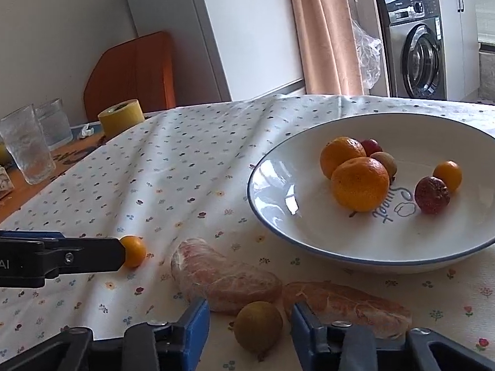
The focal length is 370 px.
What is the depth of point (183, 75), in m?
1.197
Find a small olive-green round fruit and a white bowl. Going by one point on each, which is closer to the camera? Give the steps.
Small olive-green round fruit: at (259, 321), depth ≈ 18.7 cm
White bowl: at (288, 191), depth ≈ 29.3 cm
Comparison: 18.7 < 29.3
Closer: small olive-green round fruit
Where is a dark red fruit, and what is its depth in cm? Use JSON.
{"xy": [432, 196], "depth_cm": 23.4}
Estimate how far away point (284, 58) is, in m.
1.167
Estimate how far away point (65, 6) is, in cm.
111.3
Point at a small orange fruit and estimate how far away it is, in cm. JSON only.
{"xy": [448, 171], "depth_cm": 24.6}
